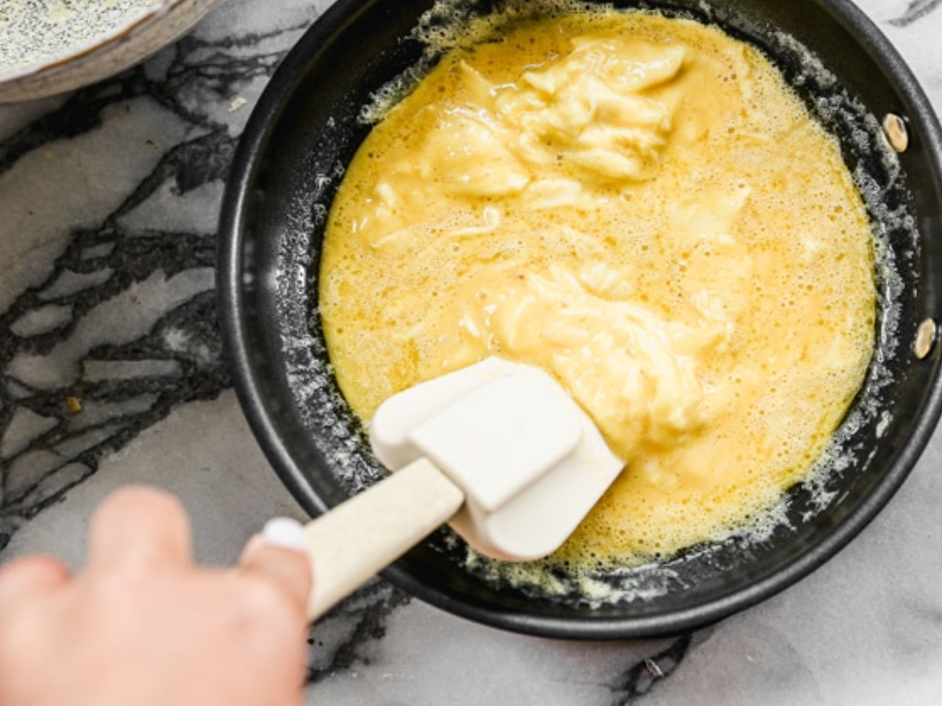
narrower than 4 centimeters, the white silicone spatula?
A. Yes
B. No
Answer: B
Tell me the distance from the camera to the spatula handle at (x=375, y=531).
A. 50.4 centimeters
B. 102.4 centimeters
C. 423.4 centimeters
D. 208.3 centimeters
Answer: A
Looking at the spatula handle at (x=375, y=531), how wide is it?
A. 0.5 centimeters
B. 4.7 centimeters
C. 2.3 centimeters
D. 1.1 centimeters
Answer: C
